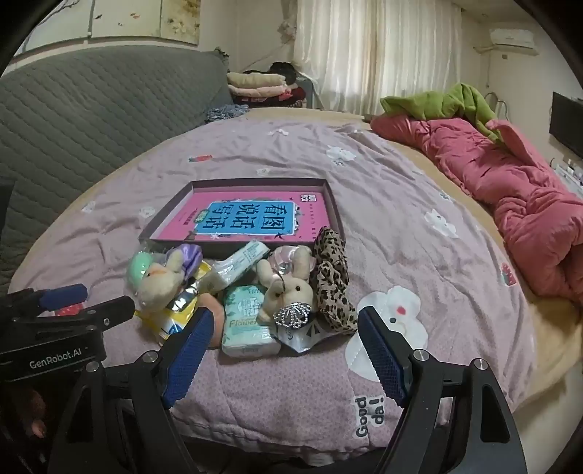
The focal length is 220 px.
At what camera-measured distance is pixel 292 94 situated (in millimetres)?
1659

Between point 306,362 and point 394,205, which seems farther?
point 394,205

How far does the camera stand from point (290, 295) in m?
0.19

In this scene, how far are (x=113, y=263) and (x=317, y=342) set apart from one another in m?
0.32

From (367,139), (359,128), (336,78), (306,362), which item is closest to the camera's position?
(306,362)

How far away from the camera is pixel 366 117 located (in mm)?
1265

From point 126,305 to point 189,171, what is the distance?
52.4 centimetres

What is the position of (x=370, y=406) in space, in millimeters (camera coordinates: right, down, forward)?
(76, 145, 161)

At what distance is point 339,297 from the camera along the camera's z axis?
0.664 feet

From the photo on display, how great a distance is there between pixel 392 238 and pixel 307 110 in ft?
5.03

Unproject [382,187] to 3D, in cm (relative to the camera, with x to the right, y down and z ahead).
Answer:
(22.0, -14.4, 47.5)

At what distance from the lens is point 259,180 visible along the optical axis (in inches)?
17.92

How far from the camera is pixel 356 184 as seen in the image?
1.545 ft

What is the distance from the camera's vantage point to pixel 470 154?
1.884 ft

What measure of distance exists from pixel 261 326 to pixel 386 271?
187mm

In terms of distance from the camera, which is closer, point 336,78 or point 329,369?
point 329,369

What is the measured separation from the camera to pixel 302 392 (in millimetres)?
175

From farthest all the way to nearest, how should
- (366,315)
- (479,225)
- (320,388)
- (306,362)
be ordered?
1. (479,225)
2. (306,362)
3. (320,388)
4. (366,315)

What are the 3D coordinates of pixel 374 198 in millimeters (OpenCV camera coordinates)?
(179, -106, 431)

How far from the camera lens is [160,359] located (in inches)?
2.74

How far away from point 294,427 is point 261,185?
428mm

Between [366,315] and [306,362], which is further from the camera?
[306,362]

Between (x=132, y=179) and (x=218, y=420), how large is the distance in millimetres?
630
